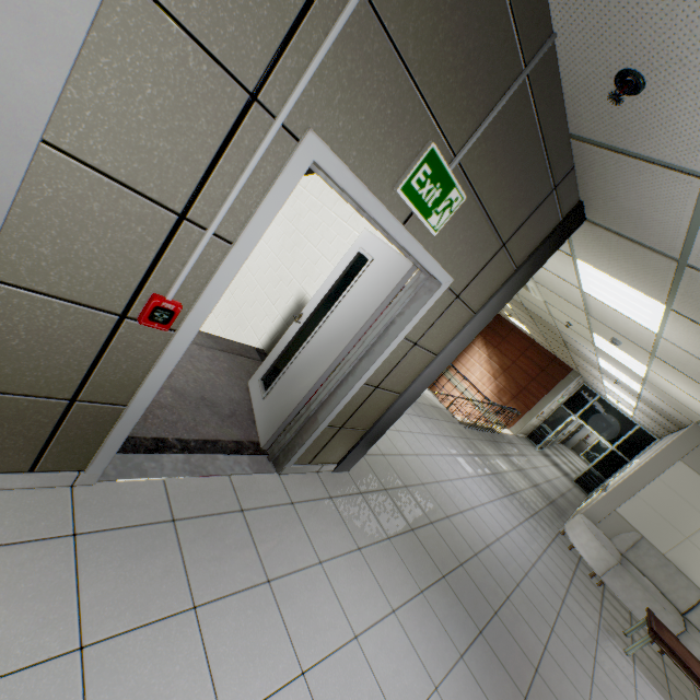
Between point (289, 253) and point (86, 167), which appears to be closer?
point (86, 167)

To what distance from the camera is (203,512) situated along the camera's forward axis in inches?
90.6

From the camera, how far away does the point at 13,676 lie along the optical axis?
128 cm

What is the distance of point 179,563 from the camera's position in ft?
6.41

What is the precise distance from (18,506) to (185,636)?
1019 mm

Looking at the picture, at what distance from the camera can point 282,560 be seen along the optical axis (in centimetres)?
240

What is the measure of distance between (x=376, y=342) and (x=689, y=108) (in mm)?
2030

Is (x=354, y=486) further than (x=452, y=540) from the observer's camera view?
No

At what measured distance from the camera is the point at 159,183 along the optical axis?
1.24 metres

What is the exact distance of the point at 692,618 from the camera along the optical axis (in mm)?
5855

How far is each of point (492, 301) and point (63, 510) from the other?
3.25 m

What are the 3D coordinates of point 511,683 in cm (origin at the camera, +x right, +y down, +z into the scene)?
(135, 278, 292)

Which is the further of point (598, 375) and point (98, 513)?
point (598, 375)

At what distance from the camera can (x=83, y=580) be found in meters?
1.62

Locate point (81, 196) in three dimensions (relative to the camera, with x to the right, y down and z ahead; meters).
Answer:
(-0.88, -0.51, 1.15)

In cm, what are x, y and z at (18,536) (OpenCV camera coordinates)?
(-151, 85, 159)

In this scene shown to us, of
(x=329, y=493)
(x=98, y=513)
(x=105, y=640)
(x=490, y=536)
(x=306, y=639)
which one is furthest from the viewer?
(x=490, y=536)

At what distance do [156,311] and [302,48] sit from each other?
113 centimetres

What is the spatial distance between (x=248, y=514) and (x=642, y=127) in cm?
330

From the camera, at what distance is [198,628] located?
1.77 m

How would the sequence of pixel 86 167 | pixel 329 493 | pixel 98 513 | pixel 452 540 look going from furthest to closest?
pixel 452 540
pixel 329 493
pixel 98 513
pixel 86 167

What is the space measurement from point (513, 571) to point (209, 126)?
5.58 metres

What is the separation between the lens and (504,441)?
11.4 meters
